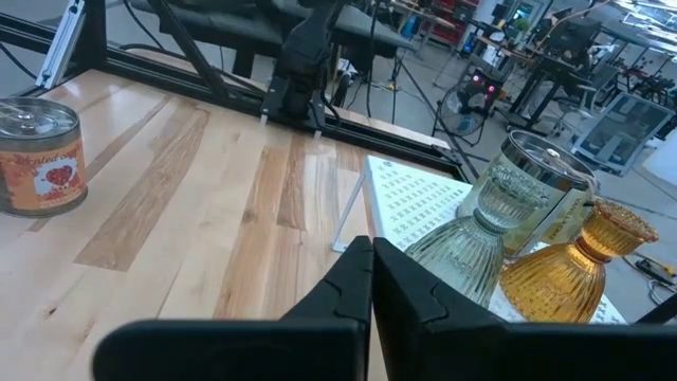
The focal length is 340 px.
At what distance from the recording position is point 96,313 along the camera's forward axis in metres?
0.28

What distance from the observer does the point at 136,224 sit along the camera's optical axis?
36.8 centimetres

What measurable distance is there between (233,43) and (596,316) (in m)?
0.93

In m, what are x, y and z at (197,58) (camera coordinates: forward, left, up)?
(0.595, 0.245, 0.232)

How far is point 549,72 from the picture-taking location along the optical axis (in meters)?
4.06

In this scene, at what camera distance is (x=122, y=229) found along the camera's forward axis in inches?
14.04

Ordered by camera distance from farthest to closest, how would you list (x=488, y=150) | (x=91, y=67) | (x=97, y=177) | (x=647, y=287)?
(x=488, y=150)
(x=647, y=287)
(x=91, y=67)
(x=97, y=177)

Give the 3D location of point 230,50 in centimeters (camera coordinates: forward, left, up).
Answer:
(94.0, 29.8, 39.0)

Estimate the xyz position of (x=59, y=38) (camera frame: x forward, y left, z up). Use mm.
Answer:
(522, 424, 235)

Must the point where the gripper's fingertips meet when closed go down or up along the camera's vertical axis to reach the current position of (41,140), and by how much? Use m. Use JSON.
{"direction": "up", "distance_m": 0.064}

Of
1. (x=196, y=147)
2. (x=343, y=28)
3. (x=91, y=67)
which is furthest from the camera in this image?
(x=343, y=28)

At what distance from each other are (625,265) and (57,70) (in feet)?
11.37

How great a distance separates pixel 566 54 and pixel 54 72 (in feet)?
15.86

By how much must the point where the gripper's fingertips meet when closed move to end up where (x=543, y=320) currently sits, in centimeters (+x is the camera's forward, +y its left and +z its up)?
(13.7, -13.5, -7.2)

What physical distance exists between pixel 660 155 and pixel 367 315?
583.3 centimetres

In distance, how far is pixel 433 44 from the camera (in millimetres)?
4678

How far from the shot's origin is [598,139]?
3.44 metres

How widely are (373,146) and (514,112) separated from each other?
4397 mm

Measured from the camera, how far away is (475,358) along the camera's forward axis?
0.133 ft

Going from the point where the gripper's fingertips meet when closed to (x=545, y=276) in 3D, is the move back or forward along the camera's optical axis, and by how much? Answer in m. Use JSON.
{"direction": "forward", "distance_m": 0.145}

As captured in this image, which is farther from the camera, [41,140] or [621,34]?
[621,34]

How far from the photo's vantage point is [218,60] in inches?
35.11

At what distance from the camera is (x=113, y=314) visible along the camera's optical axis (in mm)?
287

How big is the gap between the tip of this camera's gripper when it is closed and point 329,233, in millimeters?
359

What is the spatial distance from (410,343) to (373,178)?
0.28 meters

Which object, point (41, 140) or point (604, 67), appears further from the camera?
point (604, 67)

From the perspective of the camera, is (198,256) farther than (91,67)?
No
